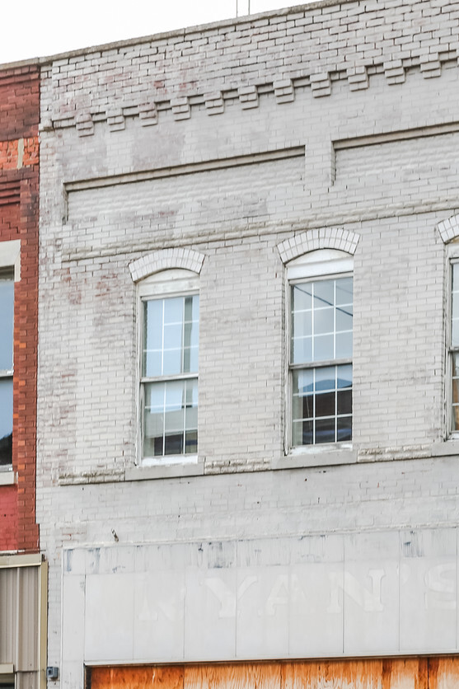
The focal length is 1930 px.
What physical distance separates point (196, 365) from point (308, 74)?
3294 mm

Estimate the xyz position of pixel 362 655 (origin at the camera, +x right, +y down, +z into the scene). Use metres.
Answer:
(1.34, 3.12, 19.23)

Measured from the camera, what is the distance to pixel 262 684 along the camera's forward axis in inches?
780

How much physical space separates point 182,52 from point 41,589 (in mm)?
6101

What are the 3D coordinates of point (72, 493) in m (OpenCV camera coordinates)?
(-1.73, 1.64, 21.36)

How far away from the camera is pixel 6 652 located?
21.3 m

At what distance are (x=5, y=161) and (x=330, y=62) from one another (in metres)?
4.19

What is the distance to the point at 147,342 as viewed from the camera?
21.4m

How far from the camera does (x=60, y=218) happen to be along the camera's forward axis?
22001 mm

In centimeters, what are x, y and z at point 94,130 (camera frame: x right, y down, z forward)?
(-151, -238, 2205)

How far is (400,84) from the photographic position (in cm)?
2020

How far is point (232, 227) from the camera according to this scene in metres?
20.9

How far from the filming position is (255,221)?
20799mm

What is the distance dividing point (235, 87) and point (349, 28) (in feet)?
4.76

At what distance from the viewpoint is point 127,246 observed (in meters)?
21.5

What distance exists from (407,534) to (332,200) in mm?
3644

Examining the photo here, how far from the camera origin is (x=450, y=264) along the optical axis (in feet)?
64.6

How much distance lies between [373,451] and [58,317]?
4.18 m
